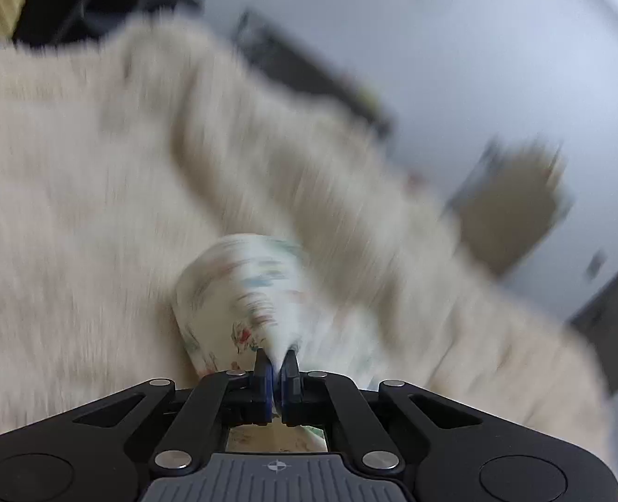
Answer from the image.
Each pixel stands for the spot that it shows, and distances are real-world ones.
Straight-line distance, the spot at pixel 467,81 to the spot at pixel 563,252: one hundred twelve centimetres.
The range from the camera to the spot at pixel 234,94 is forty-two centimetres.
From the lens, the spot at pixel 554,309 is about one hundred seventy-five centimetres away.
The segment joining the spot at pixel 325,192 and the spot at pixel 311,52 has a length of one hundred ninety-two centimetres.
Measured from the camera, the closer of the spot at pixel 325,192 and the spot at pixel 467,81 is the spot at pixel 325,192.
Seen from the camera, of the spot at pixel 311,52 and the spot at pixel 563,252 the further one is the spot at pixel 311,52.
